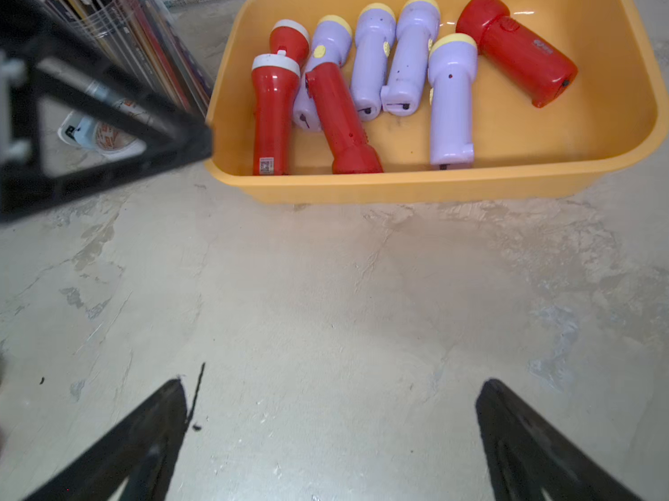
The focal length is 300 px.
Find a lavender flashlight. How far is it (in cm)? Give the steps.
Pixel: (453, 65)
Edges: (431, 100), (471, 102)
Size in pixels = √((471 − 431)² + (102 − 100)²) = 40 px
Physical size ≈ 3.6 cm
Distance = focal length × physical size / size in pixels = 300 × 3.6 / 40 = 27.0 cm
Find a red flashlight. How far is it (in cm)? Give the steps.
Pixel: (522, 54)
Edges: (469, 3), (562, 92)
Size in pixels = √((562 − 469)² + (92 − 3)²) = 129 px
Physical size ≈ 12.2 cm
Distance = focal length × physical size / size in pixels = 300 × 12.2 / 129 = 28.4 cm
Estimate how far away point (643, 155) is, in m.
0.19
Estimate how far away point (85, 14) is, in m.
0.25
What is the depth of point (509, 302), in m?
0.24
